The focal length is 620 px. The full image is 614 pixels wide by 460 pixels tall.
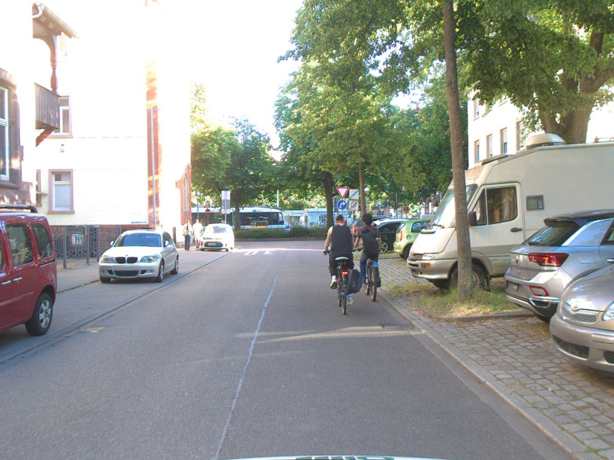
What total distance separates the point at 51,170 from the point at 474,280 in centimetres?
2845

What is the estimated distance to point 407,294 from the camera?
13339 mm

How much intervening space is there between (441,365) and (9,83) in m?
14.5

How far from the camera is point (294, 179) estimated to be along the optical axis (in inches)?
2135

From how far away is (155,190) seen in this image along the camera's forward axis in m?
32.1

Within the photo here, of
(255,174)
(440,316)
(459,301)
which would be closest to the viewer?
(440,316)

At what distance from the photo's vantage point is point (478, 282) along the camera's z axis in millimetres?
12285

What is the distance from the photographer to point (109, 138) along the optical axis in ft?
113

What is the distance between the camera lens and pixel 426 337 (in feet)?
29.1

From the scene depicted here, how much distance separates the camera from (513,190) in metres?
12.2

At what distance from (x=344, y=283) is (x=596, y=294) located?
5.80 meters

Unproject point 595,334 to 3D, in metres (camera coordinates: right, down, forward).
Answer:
(2.61, 0.90, 5.58)

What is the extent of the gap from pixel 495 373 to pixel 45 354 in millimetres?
5741

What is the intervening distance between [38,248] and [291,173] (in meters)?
45.0

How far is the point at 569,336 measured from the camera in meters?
5.94

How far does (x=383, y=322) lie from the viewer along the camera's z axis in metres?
10.3

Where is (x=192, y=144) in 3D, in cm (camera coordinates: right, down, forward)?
(-870, -618, 4702)

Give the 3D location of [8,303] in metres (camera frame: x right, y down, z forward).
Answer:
(-3.89, 0.92, 8.13)

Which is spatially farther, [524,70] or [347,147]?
[347,147]

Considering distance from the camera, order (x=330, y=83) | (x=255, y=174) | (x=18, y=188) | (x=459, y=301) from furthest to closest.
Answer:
1. (x=255, y=174)
2. (x=18, y=188)
3. (x=330, y=83)
4. (x=459, y=301)

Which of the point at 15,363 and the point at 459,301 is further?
the point at 459,301

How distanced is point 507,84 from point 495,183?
6.11 ft

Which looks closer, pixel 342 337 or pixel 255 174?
pixel 342 337
